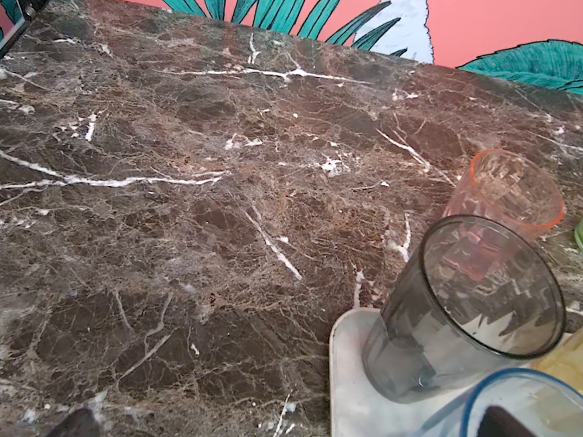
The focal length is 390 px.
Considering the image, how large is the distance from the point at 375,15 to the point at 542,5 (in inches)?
9.15

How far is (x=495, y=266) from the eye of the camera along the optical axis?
0.26 meters

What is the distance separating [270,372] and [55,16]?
512mm

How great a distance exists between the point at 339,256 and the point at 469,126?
0.29 m

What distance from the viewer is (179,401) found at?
29.3 centimetres

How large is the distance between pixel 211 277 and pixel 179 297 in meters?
0.03

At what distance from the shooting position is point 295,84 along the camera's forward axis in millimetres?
523

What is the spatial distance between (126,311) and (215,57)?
0.34m

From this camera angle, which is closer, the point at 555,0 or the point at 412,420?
the point at 412,420

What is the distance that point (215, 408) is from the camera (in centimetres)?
29.5

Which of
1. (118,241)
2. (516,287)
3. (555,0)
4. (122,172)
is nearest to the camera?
(516,287)

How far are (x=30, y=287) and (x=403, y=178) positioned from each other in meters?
0.38

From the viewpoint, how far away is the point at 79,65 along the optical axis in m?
0.47

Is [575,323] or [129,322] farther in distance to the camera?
[575,323]

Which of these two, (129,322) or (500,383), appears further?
(129,322)

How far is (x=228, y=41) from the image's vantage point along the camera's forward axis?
55.0 centimetres

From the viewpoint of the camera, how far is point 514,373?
0.20 metres

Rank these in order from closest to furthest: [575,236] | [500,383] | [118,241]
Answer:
[500,383] < [118,241] < [575,236]

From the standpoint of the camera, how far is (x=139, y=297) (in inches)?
12.95

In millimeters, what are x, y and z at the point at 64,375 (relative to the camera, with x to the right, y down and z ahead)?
(-165, 106, 288)

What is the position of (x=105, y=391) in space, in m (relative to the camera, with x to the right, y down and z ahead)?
(-0.135, 0.116, 0.288)

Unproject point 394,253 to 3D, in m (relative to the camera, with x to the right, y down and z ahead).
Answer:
(0.103, 0.032, 0.402)

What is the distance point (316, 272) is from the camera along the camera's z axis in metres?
0.37
